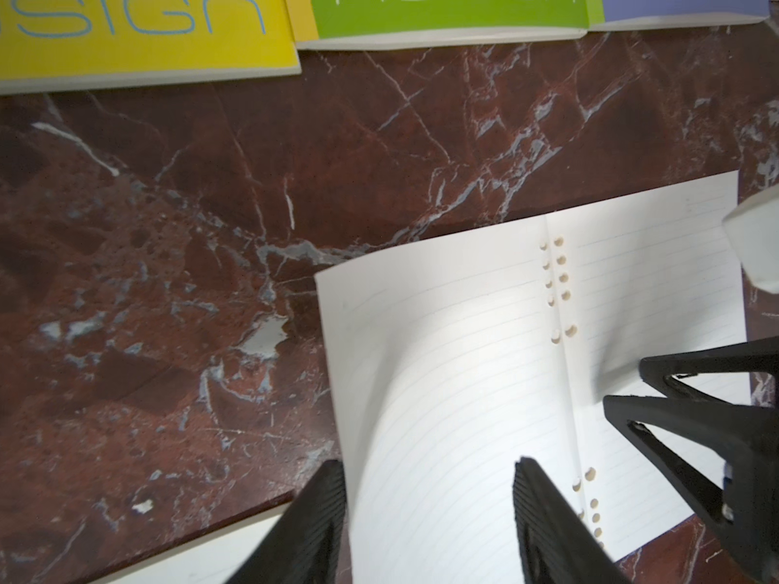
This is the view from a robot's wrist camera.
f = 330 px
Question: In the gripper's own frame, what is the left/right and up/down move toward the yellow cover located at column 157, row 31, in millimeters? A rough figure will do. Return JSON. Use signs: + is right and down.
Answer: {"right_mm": -98, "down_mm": -113}

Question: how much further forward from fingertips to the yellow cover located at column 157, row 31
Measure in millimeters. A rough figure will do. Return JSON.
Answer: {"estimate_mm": 82}

